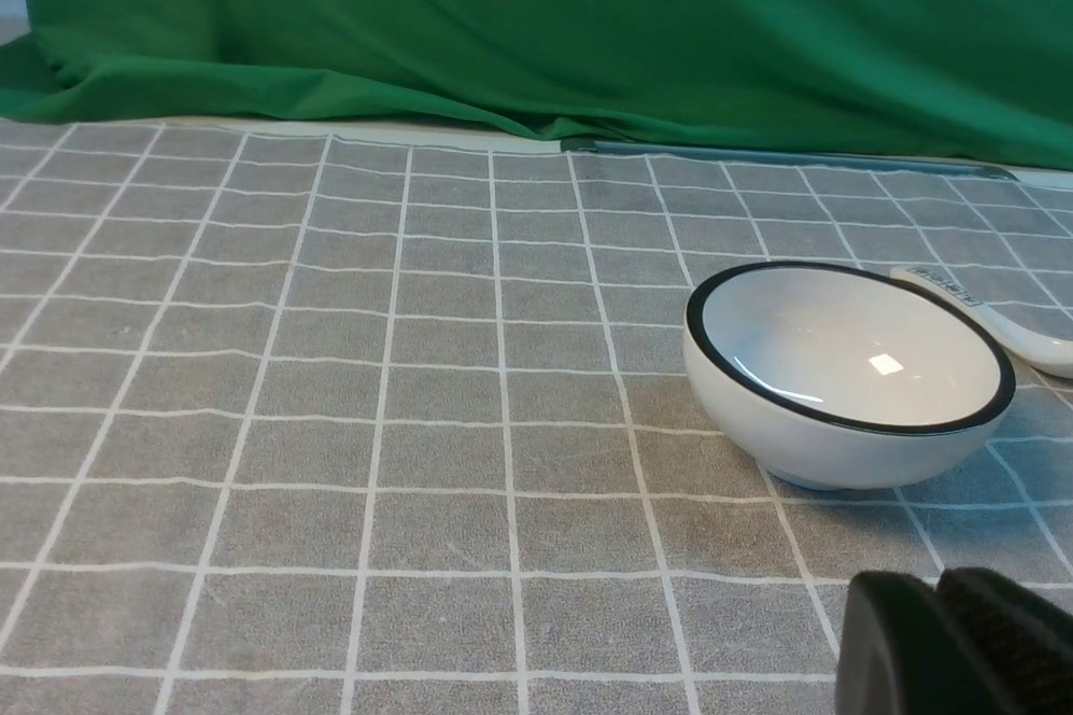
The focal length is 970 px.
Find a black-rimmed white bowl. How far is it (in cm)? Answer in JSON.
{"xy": [851, 380], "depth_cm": 37.2}
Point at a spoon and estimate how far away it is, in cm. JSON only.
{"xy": [1067, 359], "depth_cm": 42.3}
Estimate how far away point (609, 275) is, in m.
0.473
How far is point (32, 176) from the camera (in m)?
0.492
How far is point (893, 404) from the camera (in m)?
0.359
